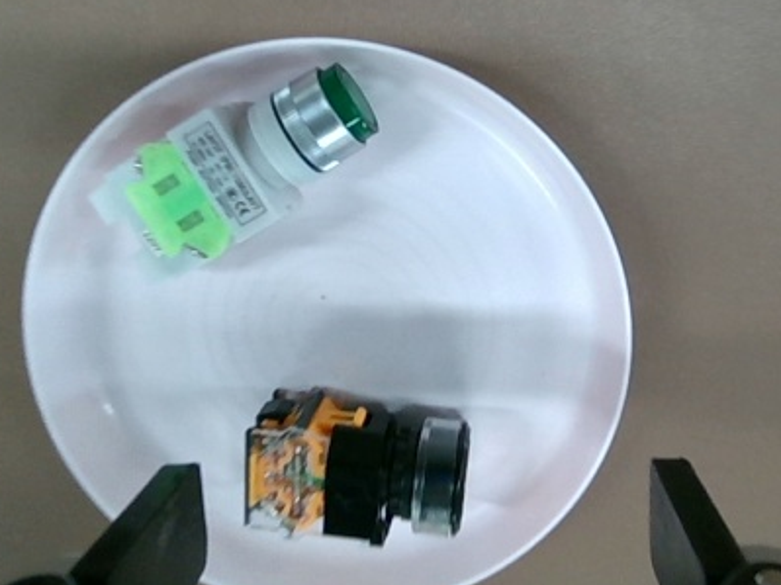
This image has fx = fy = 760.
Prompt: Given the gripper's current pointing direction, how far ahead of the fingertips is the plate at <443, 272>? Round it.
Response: 8 cm

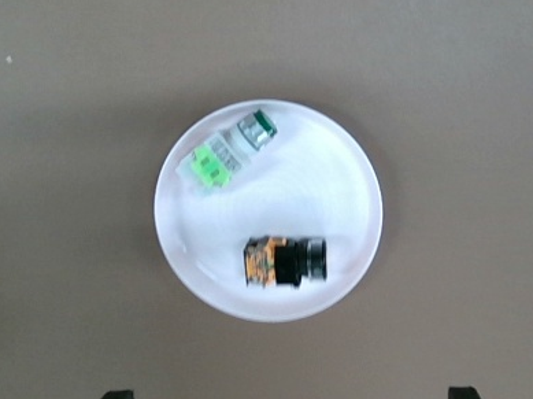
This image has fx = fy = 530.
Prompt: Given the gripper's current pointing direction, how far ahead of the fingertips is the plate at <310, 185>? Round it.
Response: 28 cm

